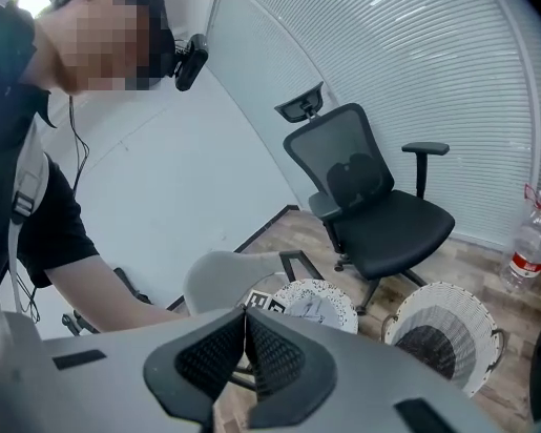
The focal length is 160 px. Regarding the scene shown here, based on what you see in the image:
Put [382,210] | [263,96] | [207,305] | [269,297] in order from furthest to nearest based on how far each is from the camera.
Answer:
[263,96]
[382,210]
[207,305]
[269,297]

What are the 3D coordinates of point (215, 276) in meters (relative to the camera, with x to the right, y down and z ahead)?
(-0.230, 0.257, 0.619)

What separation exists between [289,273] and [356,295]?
1.929 ft

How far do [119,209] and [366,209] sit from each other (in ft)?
8.090

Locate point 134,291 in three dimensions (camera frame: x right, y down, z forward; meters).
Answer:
(-1.755, 0.962, 1.494)

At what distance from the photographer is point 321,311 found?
1.681ft

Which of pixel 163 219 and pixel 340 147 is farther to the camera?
pixel 163 219

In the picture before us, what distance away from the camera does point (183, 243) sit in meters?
1.859

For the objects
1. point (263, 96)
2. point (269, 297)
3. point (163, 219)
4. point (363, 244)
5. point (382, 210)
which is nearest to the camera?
point (269, 297)

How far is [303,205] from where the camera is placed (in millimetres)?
2213

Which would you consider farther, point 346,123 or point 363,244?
point 346,123

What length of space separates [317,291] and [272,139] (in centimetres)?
167.9

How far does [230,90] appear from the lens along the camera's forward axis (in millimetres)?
1634

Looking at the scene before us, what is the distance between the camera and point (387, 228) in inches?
26.70

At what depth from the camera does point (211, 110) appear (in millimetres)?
1801

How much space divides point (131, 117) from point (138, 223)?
1371 millimetres

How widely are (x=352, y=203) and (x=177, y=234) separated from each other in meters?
1.933

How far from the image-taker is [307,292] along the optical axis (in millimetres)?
613

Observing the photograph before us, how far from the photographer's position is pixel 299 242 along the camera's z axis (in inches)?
68.72

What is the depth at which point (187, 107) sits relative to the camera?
1673 millimetres

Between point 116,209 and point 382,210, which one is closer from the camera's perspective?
point 382,210

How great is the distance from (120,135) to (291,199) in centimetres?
249.5

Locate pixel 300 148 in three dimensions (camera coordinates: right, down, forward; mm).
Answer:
(184, -401, 918)
